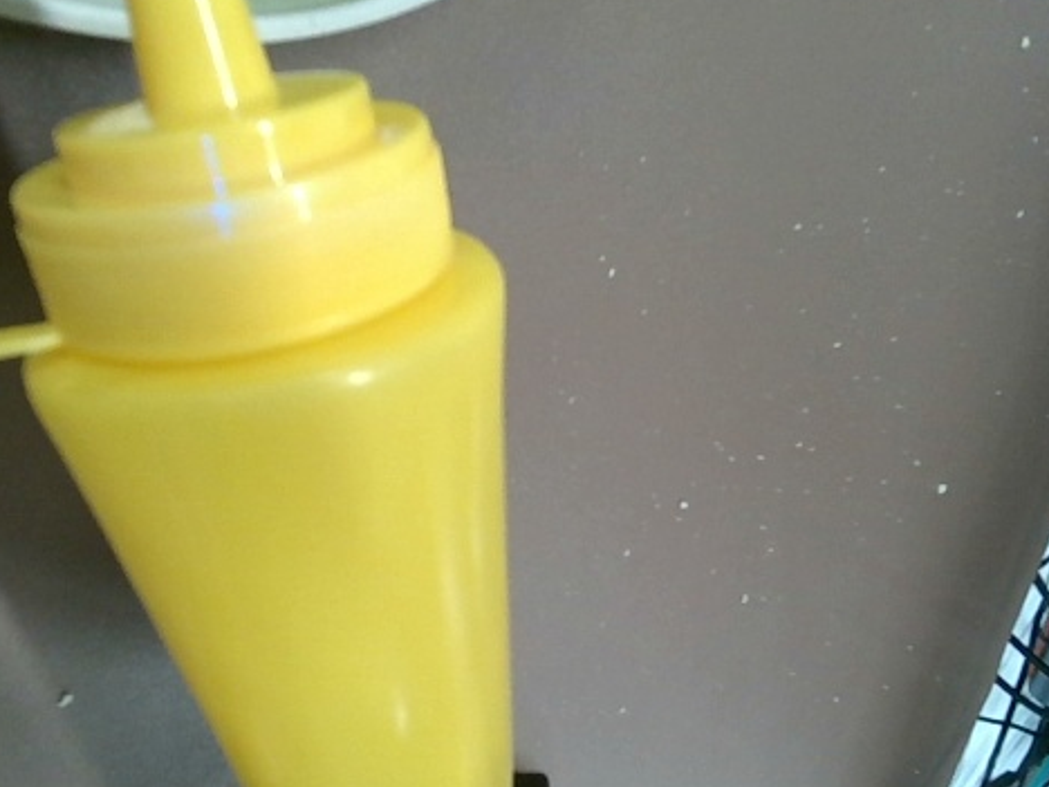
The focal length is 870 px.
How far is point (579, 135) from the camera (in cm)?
18.9
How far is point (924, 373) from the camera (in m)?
0.329
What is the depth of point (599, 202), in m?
0.201
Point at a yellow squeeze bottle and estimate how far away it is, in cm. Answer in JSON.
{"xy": [270, 391], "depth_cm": 6.3}
